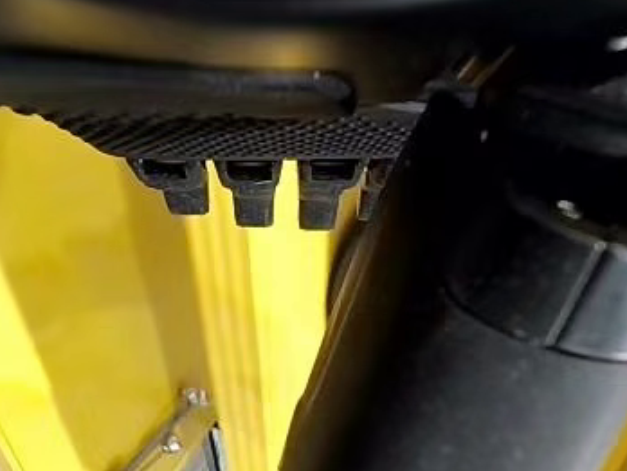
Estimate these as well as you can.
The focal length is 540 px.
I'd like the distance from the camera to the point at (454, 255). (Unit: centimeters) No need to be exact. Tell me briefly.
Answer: Approximately 6 cm.
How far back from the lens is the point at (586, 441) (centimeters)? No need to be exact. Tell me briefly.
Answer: Looks like 6 cm.
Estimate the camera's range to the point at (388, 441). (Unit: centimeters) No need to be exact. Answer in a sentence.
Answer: That's 7 cm.
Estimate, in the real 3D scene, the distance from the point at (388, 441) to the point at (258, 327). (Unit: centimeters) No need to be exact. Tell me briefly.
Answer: roughly 25 cm
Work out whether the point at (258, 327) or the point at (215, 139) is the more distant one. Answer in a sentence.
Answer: The point at (258, 327) is deeper.
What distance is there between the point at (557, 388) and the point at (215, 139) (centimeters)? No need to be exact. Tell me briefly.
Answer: Around 7 cm.
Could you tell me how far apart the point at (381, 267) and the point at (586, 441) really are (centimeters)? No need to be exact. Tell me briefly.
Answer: roughly 3 cm
